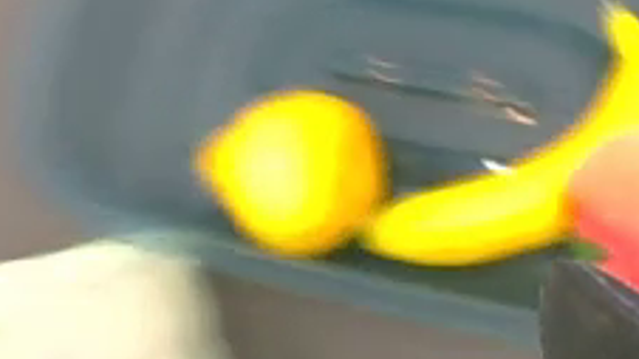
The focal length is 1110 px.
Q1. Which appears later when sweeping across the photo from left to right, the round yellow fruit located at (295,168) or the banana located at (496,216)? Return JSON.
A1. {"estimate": "the banana"}

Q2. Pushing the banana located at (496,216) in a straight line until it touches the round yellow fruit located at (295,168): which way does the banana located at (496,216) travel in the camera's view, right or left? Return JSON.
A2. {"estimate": "left"}

